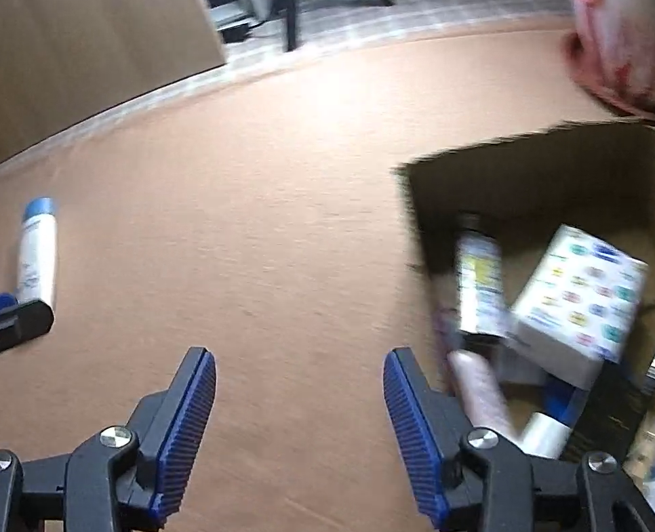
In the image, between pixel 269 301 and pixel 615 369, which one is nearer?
pixel 615 369

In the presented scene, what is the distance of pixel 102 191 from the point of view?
0.372m

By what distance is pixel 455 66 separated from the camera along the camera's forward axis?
13.59 inches

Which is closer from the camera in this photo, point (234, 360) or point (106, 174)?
point (234, 360)

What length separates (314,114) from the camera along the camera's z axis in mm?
351

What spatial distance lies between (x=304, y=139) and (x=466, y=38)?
8.32 inches

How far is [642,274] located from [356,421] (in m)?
0.173

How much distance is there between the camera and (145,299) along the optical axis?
289 millimetres

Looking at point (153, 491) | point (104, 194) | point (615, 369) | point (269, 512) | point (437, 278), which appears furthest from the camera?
point (104, 194)

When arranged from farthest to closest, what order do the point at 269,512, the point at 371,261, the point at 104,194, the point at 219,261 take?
the point at 104,194
the point at 219,261
the point at 371,261
the point at 269,512

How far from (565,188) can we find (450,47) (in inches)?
8.45

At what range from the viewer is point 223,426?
0.227 m

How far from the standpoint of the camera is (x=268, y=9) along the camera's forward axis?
484 millimetres

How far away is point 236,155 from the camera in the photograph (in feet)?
1.135

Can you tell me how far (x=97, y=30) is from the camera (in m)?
0.391

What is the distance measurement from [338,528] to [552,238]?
0.673 feet

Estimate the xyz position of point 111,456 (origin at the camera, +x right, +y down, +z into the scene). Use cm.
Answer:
(-4.0, 3.7, 6.6)

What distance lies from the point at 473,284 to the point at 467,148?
0.072m

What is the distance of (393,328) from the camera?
23.7 cm

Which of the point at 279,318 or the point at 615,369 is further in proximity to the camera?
the point at 279,318

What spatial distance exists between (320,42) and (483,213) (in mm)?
304

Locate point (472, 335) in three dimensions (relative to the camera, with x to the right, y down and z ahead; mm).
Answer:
(71, 34, 195)

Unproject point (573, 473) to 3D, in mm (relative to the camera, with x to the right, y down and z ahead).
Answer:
(51, 42, 67)
